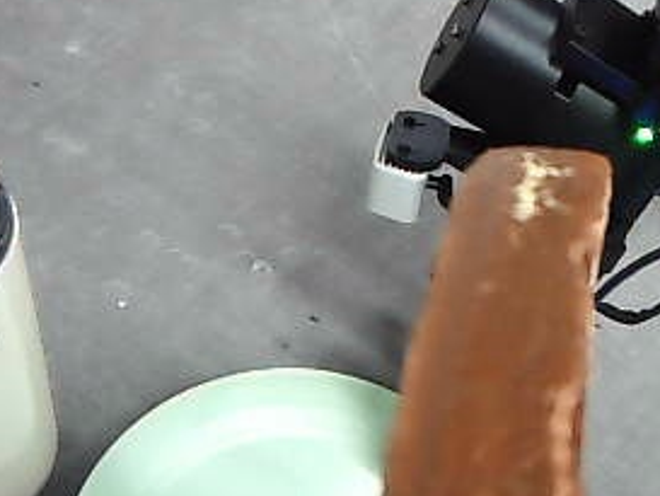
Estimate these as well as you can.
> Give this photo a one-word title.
Workspace
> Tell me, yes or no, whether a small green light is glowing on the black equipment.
Yes, it's glowing green.
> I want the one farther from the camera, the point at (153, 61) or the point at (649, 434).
the point at (153, 61)
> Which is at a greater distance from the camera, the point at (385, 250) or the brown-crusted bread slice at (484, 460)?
the point at (385, 250)
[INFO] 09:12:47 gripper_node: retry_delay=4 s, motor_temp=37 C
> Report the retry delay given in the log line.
The retry delay is 4 s.
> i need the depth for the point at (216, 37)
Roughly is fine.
around 75cm
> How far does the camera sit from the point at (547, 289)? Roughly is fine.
around 10cm
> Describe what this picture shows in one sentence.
A long brown object that looks like bread is in the foreground above a grey surface, with a pale green dish, a whitish rounded container and some black equipment around it.
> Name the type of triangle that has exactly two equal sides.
An isosceles triangle
